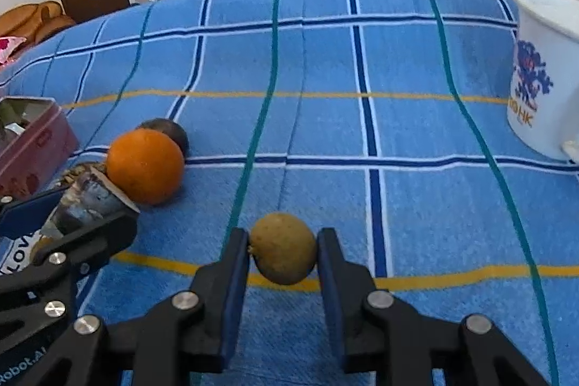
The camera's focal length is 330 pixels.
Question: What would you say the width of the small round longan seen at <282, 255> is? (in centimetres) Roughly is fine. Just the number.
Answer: 2

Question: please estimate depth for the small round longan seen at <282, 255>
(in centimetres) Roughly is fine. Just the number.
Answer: 11

